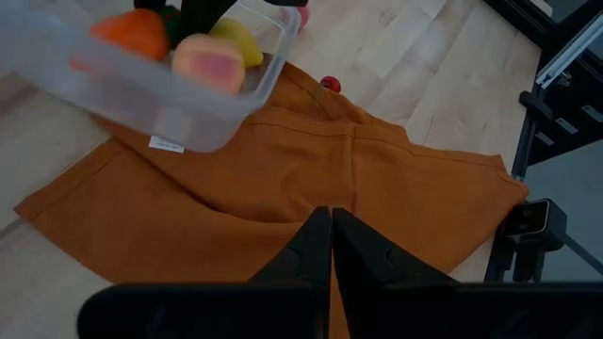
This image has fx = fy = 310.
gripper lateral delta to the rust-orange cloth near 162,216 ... Left: 0.112 metres
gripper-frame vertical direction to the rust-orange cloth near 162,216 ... Down
